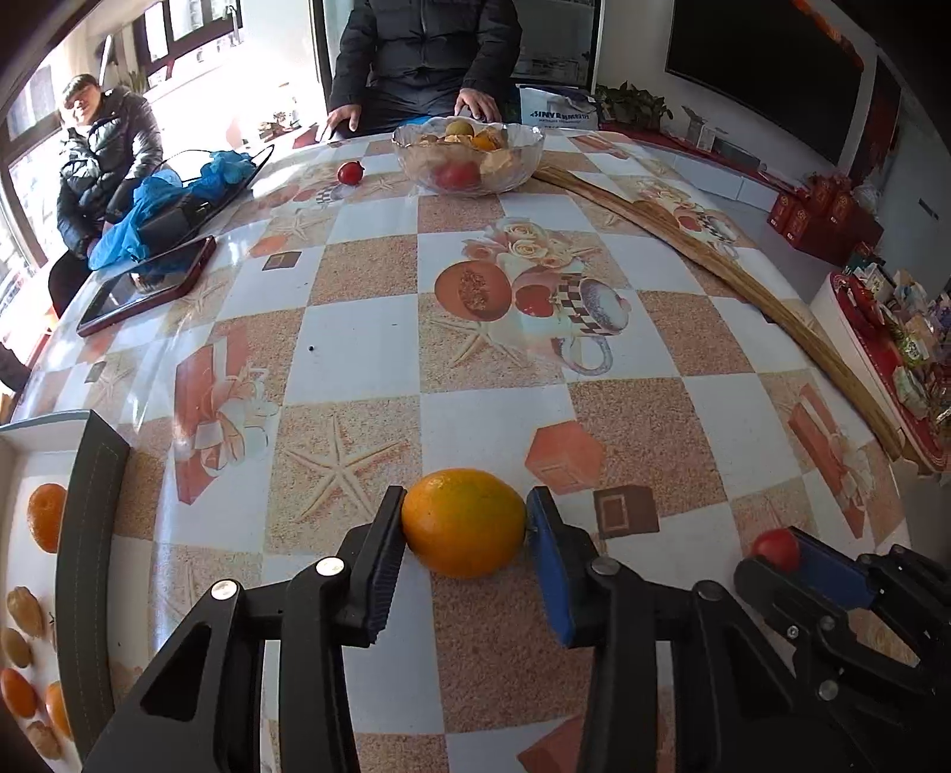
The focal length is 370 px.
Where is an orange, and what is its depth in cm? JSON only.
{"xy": [465, 522], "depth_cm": 9.6}
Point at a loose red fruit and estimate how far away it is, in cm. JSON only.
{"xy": [349, 173], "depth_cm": 26.5}
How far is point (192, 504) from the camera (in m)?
0.121
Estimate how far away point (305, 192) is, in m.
0.274
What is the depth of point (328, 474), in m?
0.132
